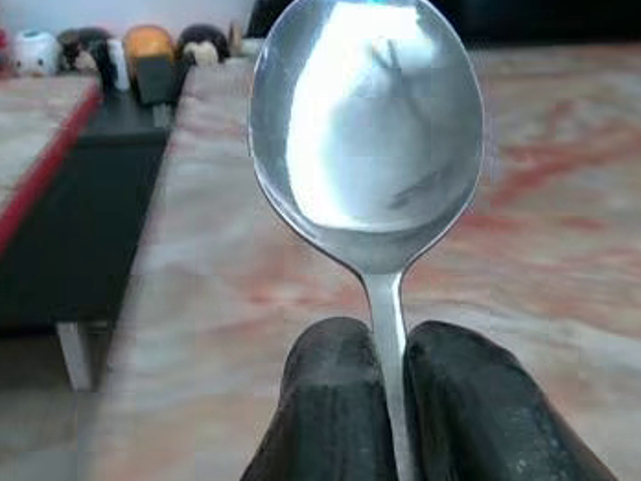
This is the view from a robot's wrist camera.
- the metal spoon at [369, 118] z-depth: 0.128 m
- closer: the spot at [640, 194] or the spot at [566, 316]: The spot at [566, 316]
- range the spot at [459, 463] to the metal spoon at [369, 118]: 0.073 m
